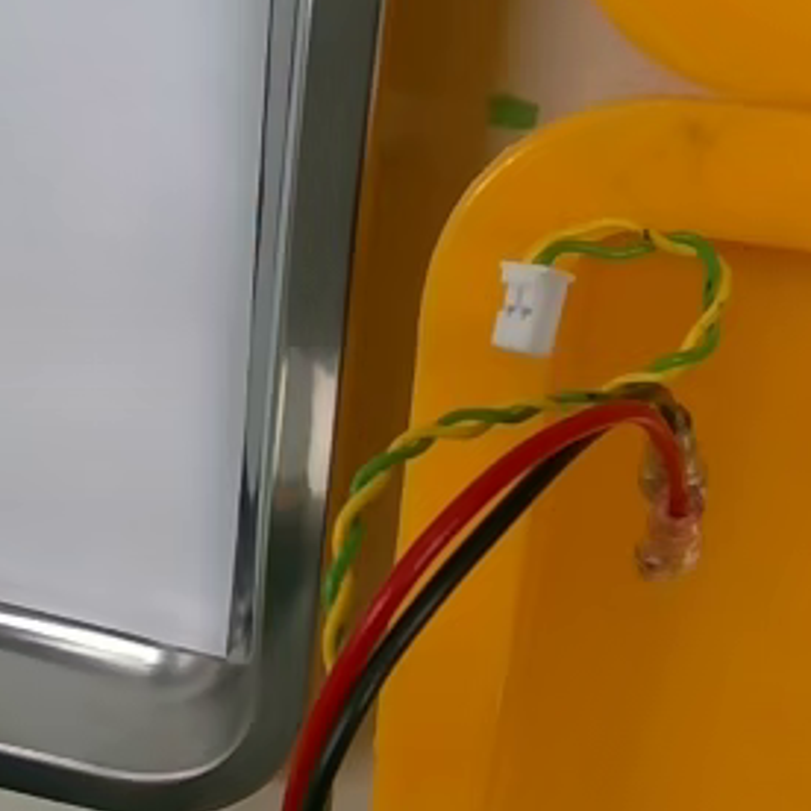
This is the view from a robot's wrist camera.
Prompt: Report the longest visible dimension of the white plug seen at x=533, y=307. Give it in cm.
Response: My estimate is 1.0cm.

Prompt: i need the depth for the white plug seen at x=533, y=307
Give it in cm.
Response: Looks like 13.3cm.

